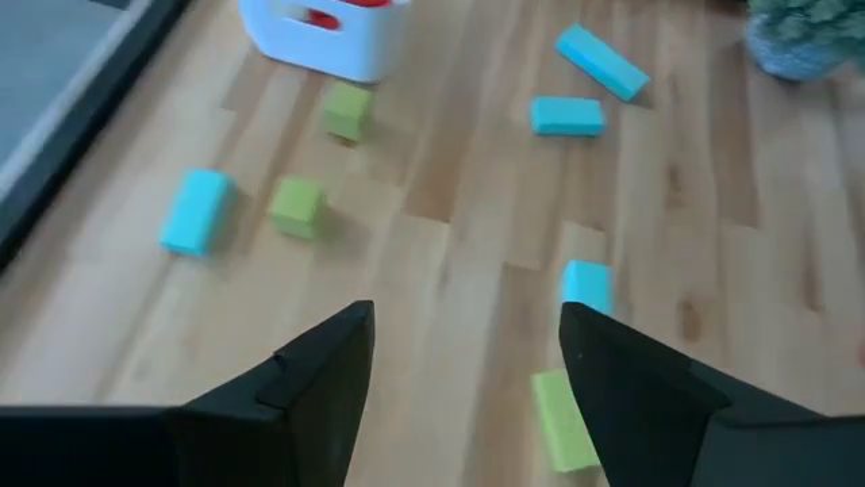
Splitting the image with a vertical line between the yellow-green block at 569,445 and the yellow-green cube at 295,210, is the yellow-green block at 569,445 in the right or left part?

right

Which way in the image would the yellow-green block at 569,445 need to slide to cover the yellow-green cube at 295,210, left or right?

left

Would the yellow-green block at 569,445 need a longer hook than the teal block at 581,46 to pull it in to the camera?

no

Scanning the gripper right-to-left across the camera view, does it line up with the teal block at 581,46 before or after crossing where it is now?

before

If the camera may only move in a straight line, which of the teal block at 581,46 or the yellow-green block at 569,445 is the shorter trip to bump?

the yellow-green block

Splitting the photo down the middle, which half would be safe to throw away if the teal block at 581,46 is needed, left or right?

left

